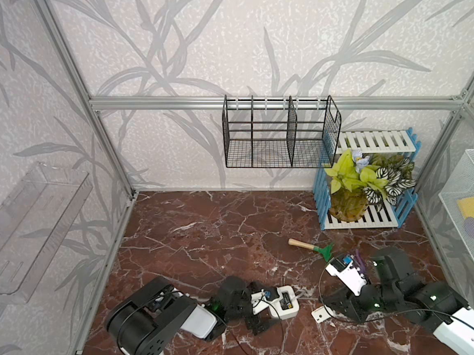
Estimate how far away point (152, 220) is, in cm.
113.9
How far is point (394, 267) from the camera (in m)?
0.56
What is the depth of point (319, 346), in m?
0.84
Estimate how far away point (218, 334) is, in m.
0.71
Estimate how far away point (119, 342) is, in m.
0.48
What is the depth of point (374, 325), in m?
0.88
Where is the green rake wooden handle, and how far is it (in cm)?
(326, 250), 104.2 cm
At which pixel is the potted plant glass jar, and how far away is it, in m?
(359, 182), 0.921 m
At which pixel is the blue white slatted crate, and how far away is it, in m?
(391, 214), 1.129 m
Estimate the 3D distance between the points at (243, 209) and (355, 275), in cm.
60.9
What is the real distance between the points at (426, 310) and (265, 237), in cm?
64.2
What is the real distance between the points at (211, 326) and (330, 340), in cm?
37.2
